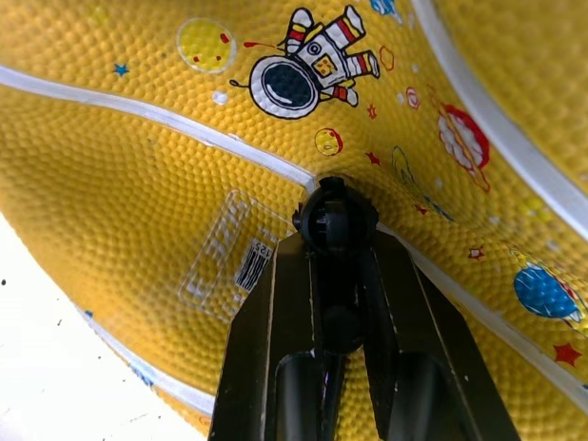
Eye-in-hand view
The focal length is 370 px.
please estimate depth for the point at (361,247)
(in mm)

~83mm.

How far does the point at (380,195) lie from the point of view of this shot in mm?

~96mm.

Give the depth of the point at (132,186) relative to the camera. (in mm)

~89mm.

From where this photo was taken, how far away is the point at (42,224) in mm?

~81mm.

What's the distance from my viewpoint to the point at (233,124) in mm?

~94mm.

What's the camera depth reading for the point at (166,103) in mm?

~91mm.

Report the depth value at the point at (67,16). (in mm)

~74mm.

